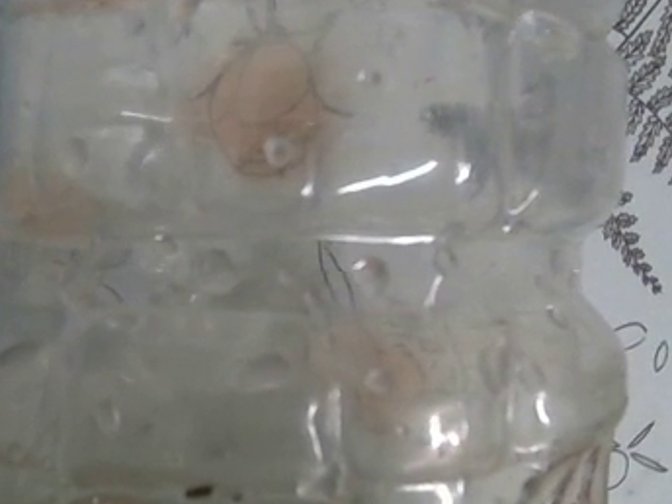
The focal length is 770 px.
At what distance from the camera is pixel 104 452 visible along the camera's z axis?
6.9 centimetres

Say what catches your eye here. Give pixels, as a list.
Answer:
- bottle (268, 258)

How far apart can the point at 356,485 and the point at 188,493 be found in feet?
0.050

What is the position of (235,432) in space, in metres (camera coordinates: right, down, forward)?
(-0.009, 0.016, 0.069)

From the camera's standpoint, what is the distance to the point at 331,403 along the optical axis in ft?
0.235

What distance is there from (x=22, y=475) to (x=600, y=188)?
9.4 centimetres

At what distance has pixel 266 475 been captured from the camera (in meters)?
0.069

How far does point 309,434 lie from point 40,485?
0.026 metres

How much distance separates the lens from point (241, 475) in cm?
6.8

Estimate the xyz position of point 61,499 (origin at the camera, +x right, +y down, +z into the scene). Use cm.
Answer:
(-2.6, 2.3, 6.9)

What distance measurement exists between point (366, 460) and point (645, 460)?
7.9 cm

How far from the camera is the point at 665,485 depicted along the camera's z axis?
132 millimetres

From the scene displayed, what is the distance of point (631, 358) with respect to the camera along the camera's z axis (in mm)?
129

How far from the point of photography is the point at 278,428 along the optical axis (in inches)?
2.74

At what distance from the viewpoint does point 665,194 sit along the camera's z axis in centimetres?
13.1
